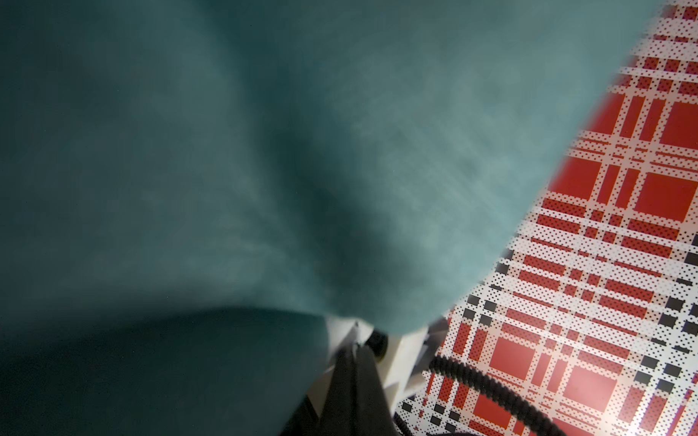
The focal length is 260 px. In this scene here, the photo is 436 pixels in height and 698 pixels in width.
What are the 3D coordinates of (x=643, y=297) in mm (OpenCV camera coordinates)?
(541, 137, 461)

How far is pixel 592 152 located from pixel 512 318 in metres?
0.341

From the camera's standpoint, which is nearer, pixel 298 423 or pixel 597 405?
pixel 298 423

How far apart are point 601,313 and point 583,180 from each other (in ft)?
0.797

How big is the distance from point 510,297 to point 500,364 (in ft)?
0.462

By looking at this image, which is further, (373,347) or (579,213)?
(579,213)

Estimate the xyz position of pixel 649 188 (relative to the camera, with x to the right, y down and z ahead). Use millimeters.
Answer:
(542, -50, 453)

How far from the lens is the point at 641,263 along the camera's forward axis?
0.460 meters

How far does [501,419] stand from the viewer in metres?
0.559

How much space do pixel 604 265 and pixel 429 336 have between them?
0.572m

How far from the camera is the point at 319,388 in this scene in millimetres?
122

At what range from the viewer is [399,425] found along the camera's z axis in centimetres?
18.4

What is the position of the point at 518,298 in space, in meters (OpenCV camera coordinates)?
(0.355, 0.157, 0.529)

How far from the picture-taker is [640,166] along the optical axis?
1.497 ft

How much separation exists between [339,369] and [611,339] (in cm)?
66.6

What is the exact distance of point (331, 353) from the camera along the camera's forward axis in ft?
0.296

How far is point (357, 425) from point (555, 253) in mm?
602

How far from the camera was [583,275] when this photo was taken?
49.0 cm

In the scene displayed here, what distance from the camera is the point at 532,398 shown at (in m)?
0.531

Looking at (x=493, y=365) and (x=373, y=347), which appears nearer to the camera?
(x=373, y=347)

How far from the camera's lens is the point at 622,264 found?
1.542 ft
